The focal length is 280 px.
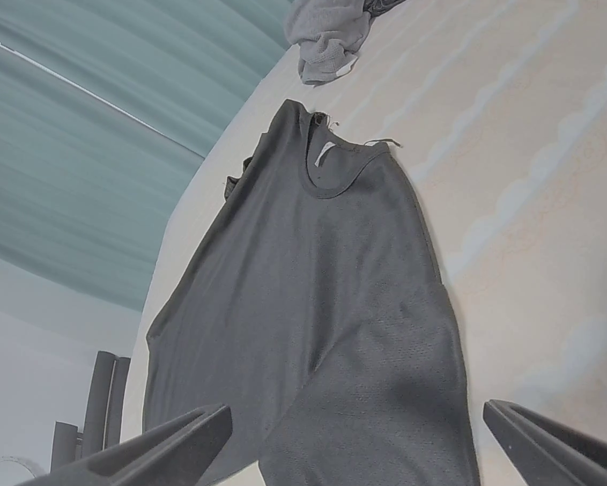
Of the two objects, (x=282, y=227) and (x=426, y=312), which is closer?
(x=426, y=312)

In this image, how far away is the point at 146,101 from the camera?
141.1 centimetres

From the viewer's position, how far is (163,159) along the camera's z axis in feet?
5.409

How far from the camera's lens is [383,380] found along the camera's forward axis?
0.426 ft

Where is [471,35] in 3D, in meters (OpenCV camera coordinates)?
(0.155, -0.211, 0.208)

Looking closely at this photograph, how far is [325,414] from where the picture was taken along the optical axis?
147 millimetres

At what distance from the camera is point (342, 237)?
8.60 inches

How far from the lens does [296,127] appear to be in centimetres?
38.9

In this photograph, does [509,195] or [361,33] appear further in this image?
[361,33]

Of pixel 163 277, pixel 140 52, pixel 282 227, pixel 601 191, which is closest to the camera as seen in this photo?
pixel 601 191

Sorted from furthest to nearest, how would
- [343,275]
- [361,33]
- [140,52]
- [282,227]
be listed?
[140,52]
[361,33]
[282,227]
[343,275]

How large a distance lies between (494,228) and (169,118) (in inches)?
70.14

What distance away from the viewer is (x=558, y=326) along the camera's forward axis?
8.3 centimetres

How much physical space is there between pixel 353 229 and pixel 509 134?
13.0 centimetres

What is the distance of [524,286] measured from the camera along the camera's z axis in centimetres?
10.3

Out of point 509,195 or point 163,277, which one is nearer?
point 509,195

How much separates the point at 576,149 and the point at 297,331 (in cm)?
22.1

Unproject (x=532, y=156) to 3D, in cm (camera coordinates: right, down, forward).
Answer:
(12.7, -5.3, 12.3)

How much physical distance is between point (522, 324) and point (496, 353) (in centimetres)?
1.8

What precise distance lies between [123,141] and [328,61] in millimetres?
1635

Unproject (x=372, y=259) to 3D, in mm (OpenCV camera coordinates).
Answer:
(47, 11, 184)

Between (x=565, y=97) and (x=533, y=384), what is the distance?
0.169 m

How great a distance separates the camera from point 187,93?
1434mm
